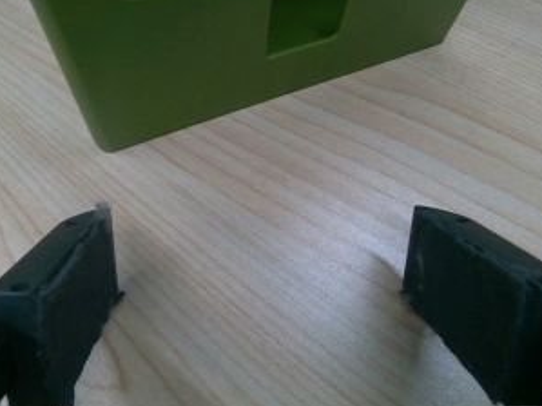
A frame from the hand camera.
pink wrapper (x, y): not in view
camera-to-spot at (501,26) distance (cm): 22.5
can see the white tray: no
est. distance the spot at (48,238) to the green box at (207,46) (cm): 9.2
the spot at (490,283) range from camera (cm): 7.8
